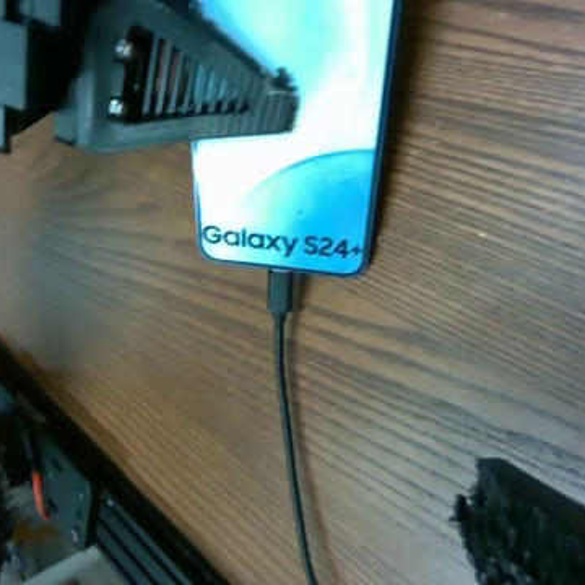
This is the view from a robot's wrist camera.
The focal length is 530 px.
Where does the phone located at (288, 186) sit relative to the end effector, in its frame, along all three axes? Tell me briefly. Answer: You'd move 1.5 cm right, 2.0 cm up and 14.3 cm forward.
